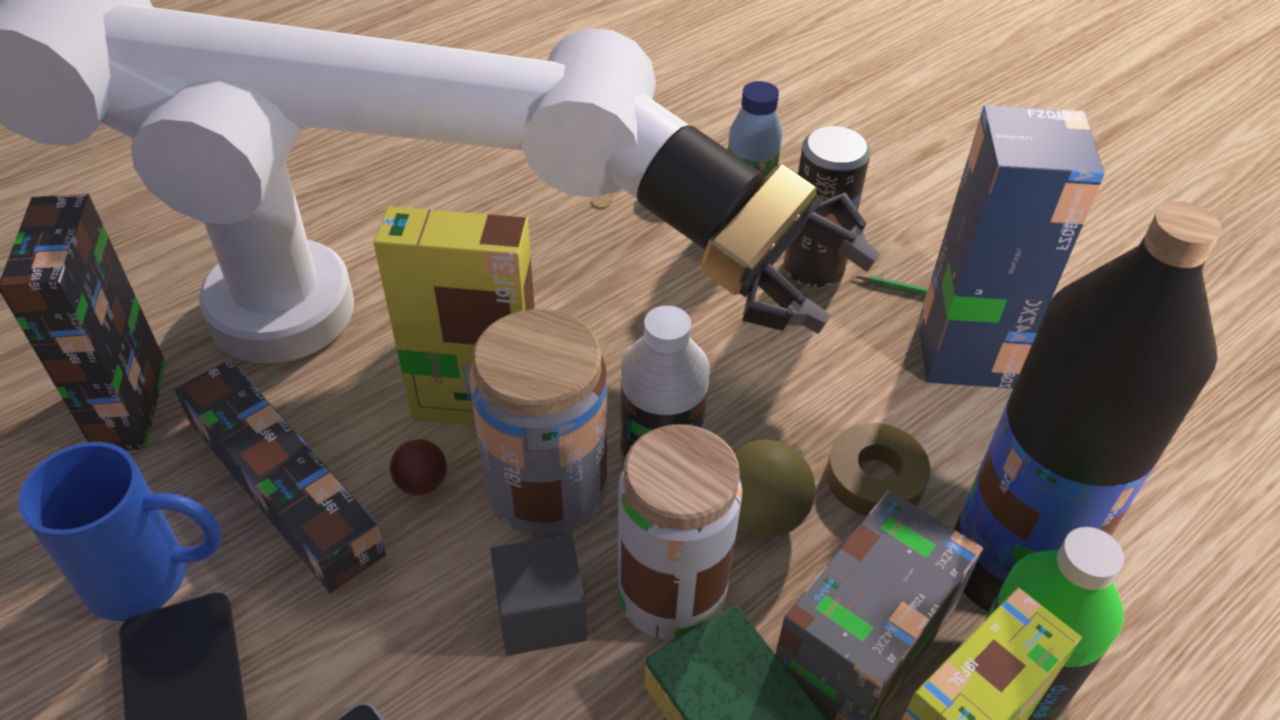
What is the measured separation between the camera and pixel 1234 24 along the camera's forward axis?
1226mm

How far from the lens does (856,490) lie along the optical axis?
0.77 m

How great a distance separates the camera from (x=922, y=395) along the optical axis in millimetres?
856

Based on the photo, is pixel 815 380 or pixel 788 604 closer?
pixel 788 604

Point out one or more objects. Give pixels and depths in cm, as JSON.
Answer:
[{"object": "jar", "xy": [676, 529], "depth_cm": 61.5}, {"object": "box", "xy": [282, 475], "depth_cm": 74.4}]

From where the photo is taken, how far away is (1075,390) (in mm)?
572

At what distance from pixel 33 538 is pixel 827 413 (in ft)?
1.88

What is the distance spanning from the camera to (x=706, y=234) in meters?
0.80

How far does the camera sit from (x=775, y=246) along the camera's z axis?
2.627 feet

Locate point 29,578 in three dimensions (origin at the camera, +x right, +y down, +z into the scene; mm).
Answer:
(-409, 146, 734)

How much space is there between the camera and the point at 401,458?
0.76m

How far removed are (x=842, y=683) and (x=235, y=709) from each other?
0.37 meters

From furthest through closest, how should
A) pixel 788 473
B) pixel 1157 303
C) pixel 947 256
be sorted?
pixel 947 256, pixel 788 473, pixel 1157 303

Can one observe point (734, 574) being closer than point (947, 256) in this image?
Yes

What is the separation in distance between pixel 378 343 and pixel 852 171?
39.7cm

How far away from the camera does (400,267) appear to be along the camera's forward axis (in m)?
0.71

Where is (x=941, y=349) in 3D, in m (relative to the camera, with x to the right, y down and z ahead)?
(0.229, -0.008, 0.834)

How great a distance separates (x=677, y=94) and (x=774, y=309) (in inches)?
16.58
